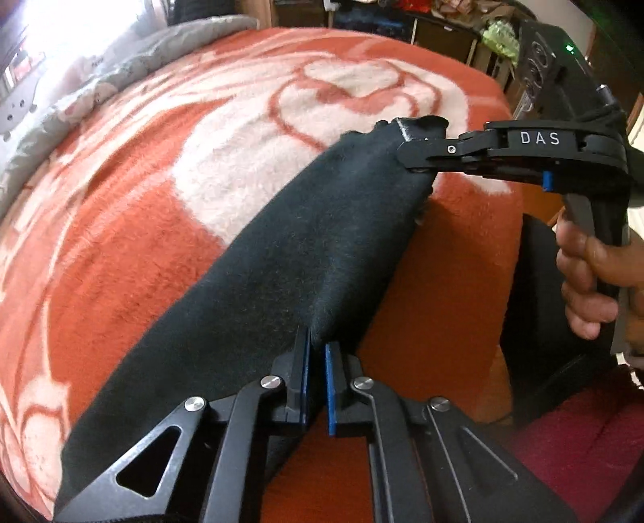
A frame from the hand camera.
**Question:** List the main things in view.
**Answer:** Dark fabric, patterned blanket, two black grippers, a hand, grey bedding

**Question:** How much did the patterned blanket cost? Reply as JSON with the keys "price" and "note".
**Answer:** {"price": null, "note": "The price can't be told from the photo."}

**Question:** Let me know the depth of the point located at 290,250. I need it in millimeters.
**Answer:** 150 millimeters

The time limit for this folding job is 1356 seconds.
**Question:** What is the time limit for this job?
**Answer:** The time limit is 1356 seconds.

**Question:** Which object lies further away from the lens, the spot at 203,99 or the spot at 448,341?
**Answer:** The spot at 203,99

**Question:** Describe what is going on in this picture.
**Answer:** Two black grippers, one of them held in a person's hand, are at opposite ends of a piece of dark fabric above an orange and cream blanket.

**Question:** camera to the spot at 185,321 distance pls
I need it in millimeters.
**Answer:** 141 millimeters

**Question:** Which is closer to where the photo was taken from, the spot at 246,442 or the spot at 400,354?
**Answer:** The spot at 246,442

